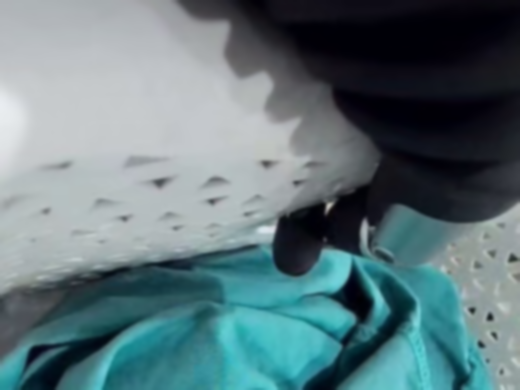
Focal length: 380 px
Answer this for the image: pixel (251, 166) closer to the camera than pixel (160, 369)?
Yes
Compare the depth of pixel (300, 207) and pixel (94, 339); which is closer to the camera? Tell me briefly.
Pixel (300, 207) is in front.
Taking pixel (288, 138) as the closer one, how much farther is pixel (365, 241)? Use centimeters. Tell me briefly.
3.6 centimeters farther.
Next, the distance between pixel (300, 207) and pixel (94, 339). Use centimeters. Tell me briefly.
The distance is about 8.9 centimeters.
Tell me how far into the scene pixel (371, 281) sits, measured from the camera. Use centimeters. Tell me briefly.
I'd estimate 18.5 centimeters.
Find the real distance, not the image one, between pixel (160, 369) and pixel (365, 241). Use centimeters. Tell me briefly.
That's roughly 8.2 centimeters.
